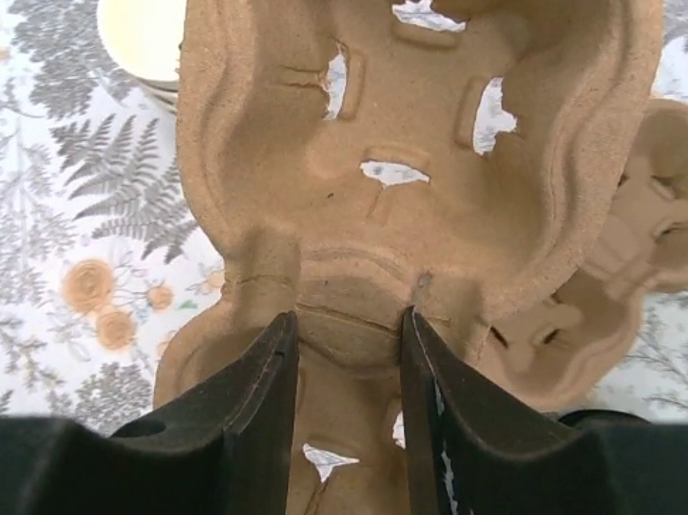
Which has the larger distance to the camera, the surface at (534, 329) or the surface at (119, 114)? surface at (119, 114)
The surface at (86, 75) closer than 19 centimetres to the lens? no
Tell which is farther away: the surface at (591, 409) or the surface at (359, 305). surface at (591, 409)
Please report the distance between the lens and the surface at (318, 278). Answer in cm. 14.0
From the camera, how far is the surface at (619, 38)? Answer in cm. 11.4
